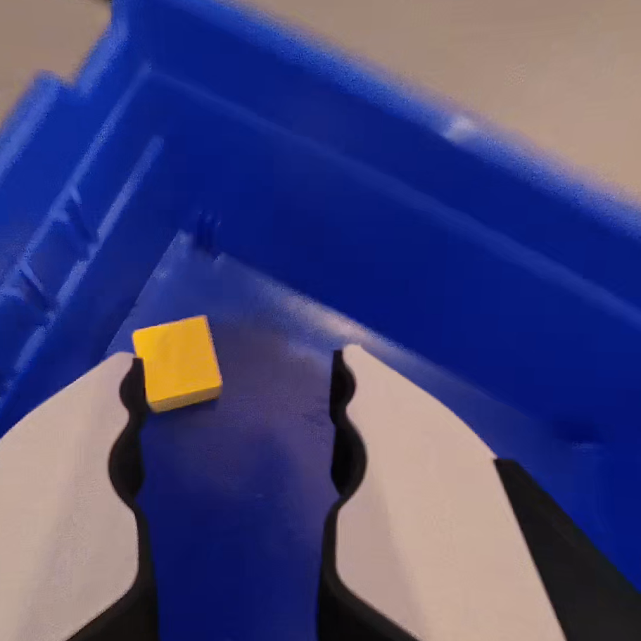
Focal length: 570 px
Measure the straight-line distance from the surface at (536, 421) to the surface at (168, 577).
=> 0.152 metres
Would you say the surface at (570, 342) is behind the surface at (498, 402), depth-wise, from the camera's view? (Y/N)
=> N
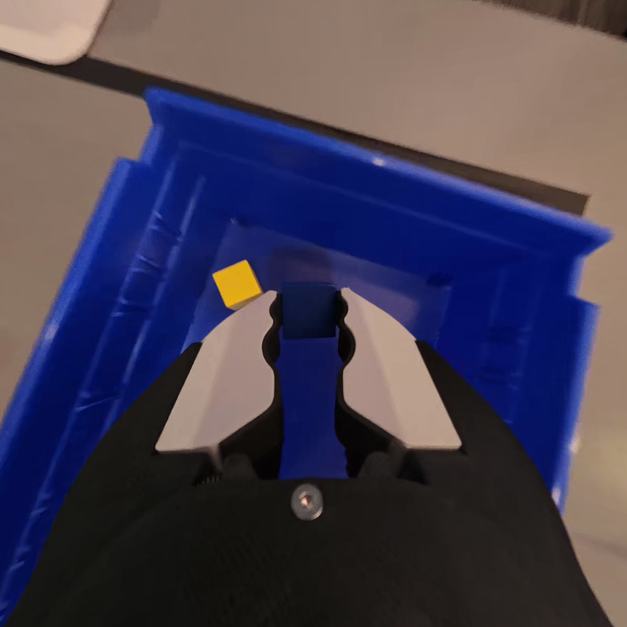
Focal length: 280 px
Measure the straight-line distance from the surface at (119, 91) to the surface at (513, 232).
=> 0.309 metres
Would you say the surface at (354, 86) is behind the surface at (490, 241), depth-wise, from the camera's view? (Y/N)
=> Y
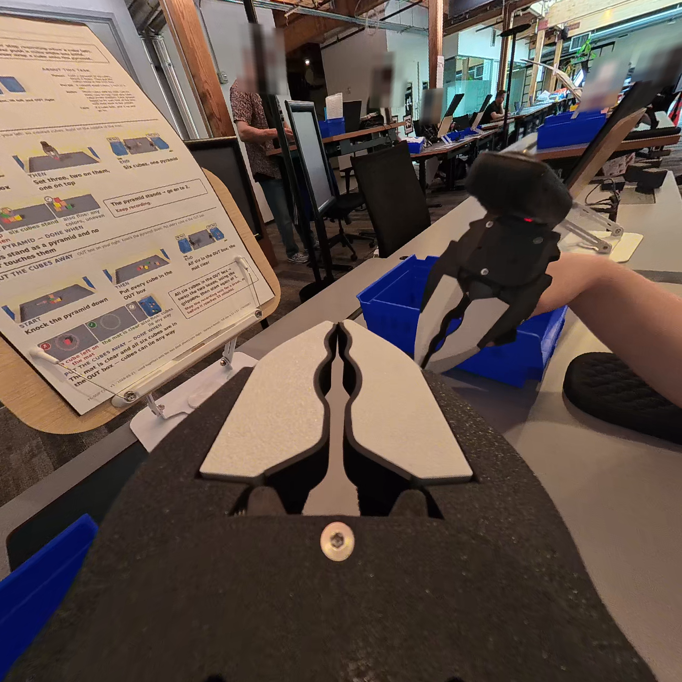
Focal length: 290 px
Measure the straight-line distance from the surface at (180, 85) to the surface at (12, 134).
=> 4.831 metres
Would you say the surface at (155, 29) is behind the surface at (122, 226), depth-wise, from the camera's view? (Y/N)
=> Y
